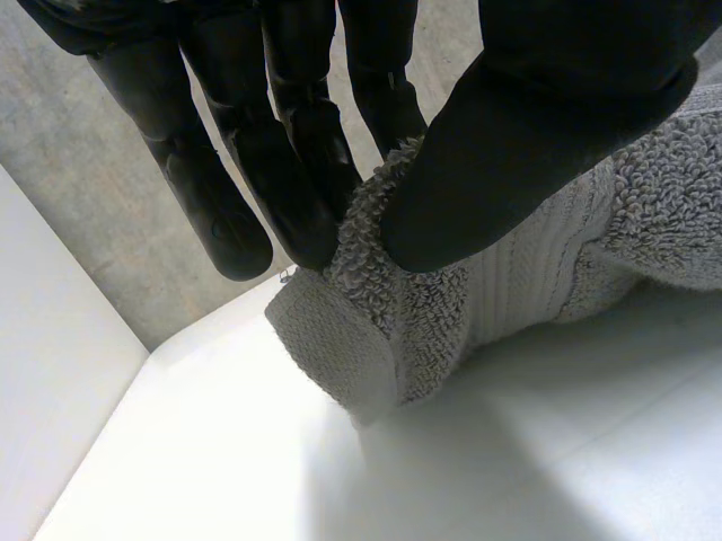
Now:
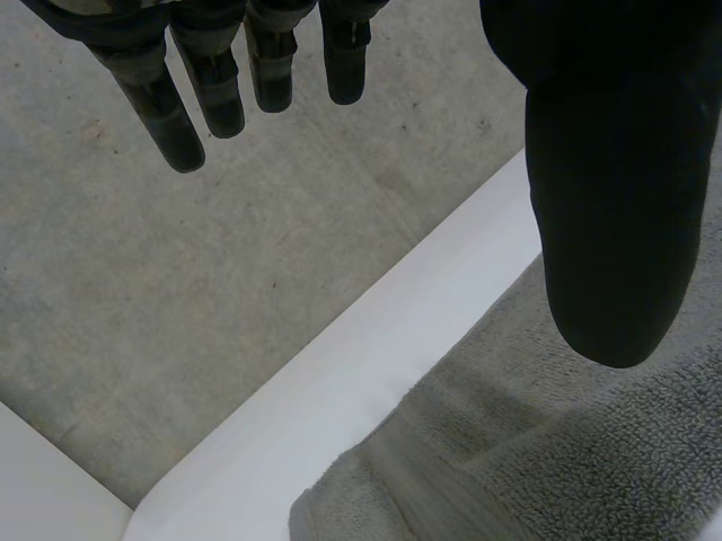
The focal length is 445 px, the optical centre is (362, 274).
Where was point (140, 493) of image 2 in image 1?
[157, 340]
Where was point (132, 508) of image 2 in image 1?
[149, 351]
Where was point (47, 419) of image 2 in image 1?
[85, 251]
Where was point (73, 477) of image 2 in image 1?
[102, 307]
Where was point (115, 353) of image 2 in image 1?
[157, 202]
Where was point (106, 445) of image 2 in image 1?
[134, 288]
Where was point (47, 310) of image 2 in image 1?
[100, 144]
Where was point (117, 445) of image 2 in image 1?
[144, 291]
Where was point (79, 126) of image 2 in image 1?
out of view
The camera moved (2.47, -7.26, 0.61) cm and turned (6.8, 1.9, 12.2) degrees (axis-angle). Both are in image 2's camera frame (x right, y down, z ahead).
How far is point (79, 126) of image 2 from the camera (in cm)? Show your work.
Same point in image 1: out of view, so can't triangulate
Depth ≈ 56.8 cm
